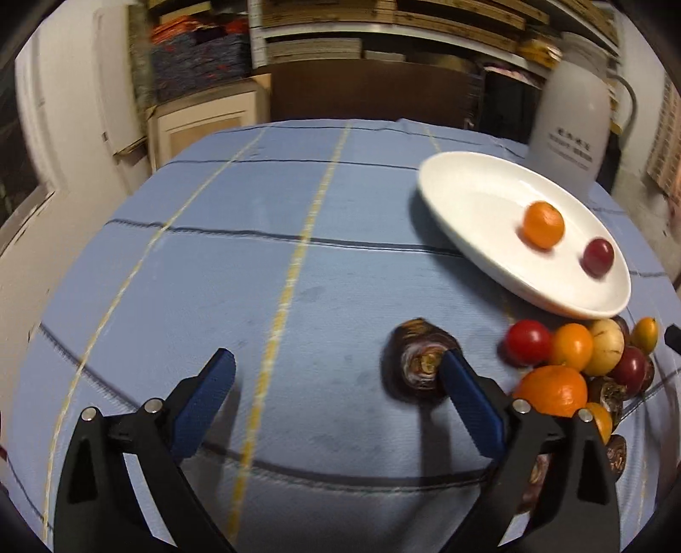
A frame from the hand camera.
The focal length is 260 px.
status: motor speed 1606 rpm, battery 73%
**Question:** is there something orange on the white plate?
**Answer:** yes, a small round orange one

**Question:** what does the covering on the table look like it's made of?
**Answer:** fabric, probably cloth

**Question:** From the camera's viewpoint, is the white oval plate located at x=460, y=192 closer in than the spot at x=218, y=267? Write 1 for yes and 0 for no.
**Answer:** 0

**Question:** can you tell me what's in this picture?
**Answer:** a gripper is reaching over a table with a blue covering, where there's a white plate, a pile of small fruits and dark shriveled items, and a pale pitcher at the back.

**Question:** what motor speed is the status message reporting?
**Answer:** 1606 rpm

